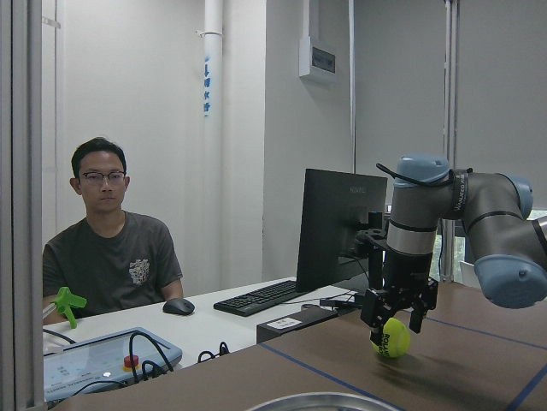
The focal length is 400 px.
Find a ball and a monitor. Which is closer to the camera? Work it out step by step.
Ball: pixel (396, 336), depth ≈ 68.7 cm
Monitor: pixel (344, 203), depth ≈ 113.6 cm
Compare the depths: 68.7 < 113.6
Closer to the camera: ball
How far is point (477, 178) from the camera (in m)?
0.573
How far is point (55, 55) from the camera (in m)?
2.084
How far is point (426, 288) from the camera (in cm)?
67.4
